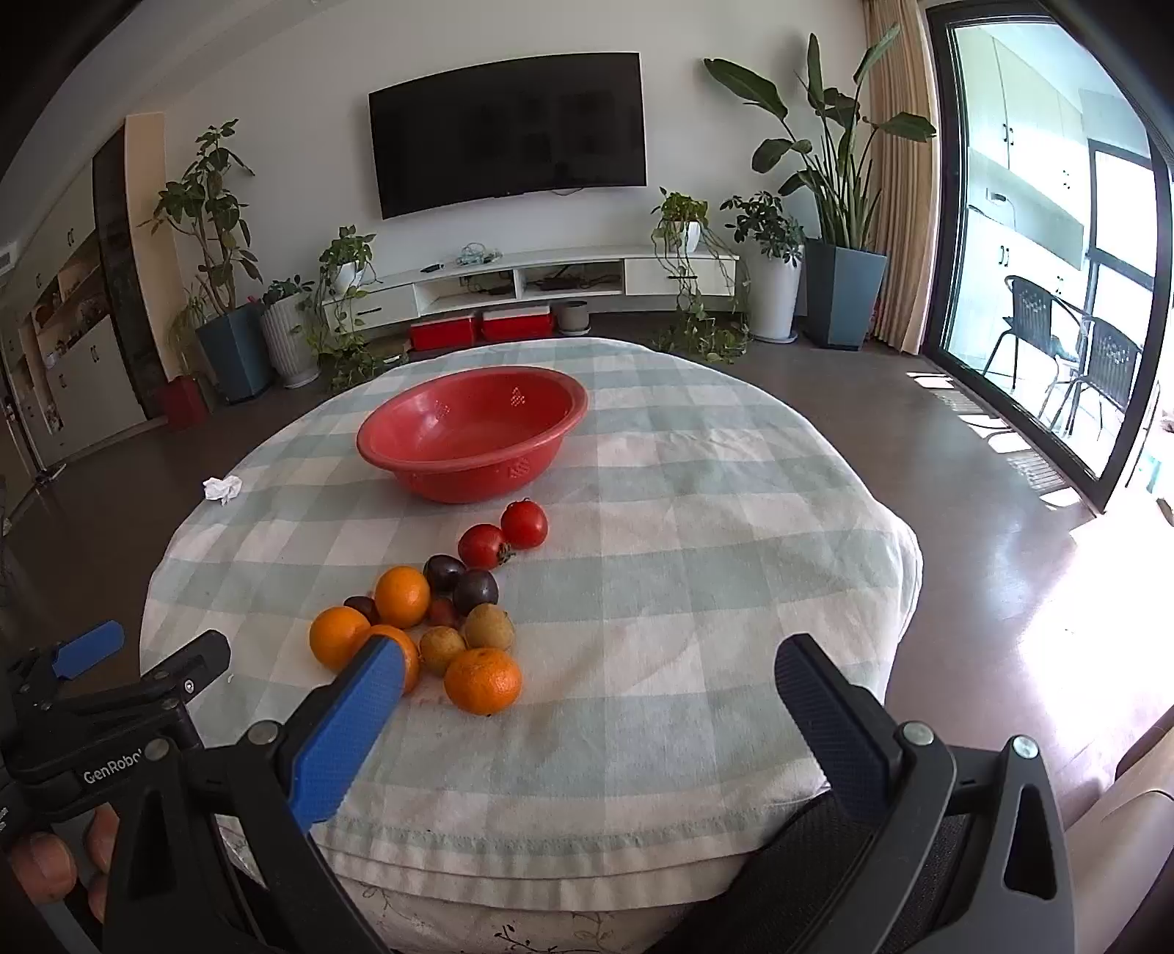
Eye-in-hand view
which farther the white tissue at <218, 488> or the TV at <536, 124>: the TV
the red tomato at <523, 521> physical width: 3 centimetres
closer: the red plastic colander bowl at <467, 435> or the green-and-white checked cloth at <711, 528>: the green-and-white checked cloth
